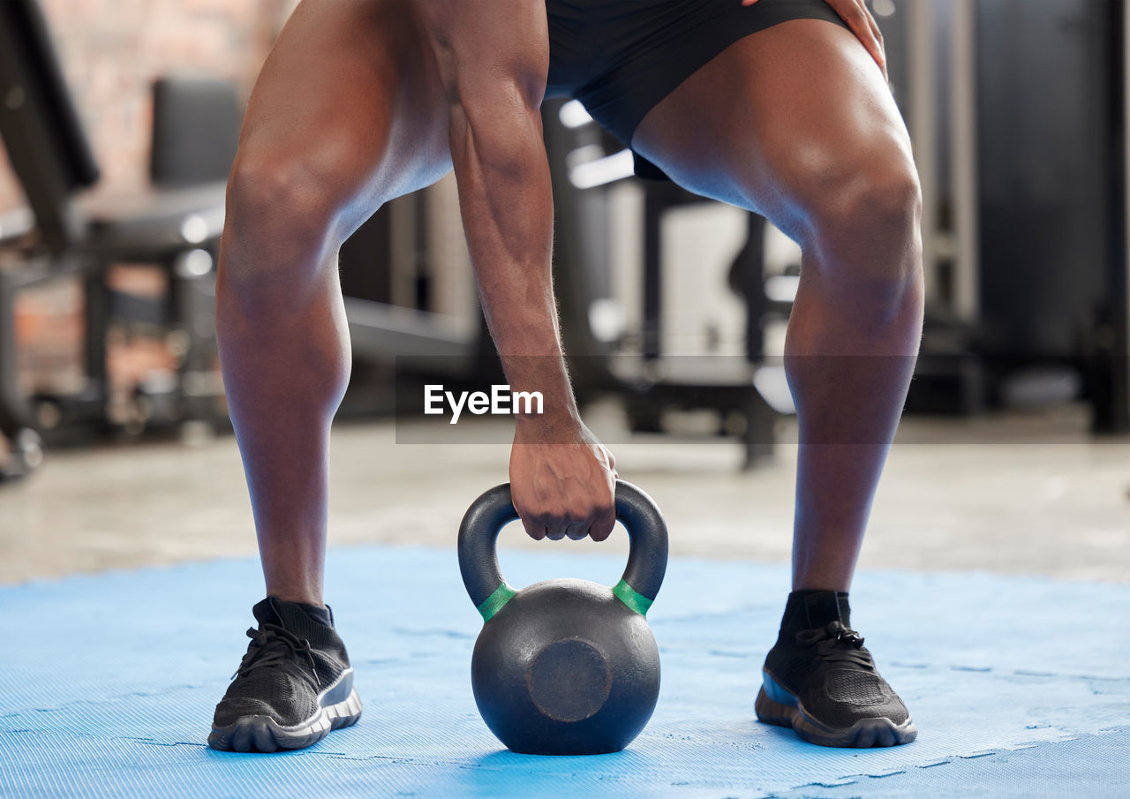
In this picture, how far from the camera is the black sneaker located at x=828, y=679?
1.95 m.
In this picture, how far from the camera is the kettlebell?
1.83 m.
In this picture, how far from the camera is the black ankle sock located at x=815, y=609?
2.01 m.
In this picture, how far from the camera is point x=540, y=449?
1.81 m.
In this picture, how far from the camera is point x=881, y=322?
1.97 m.
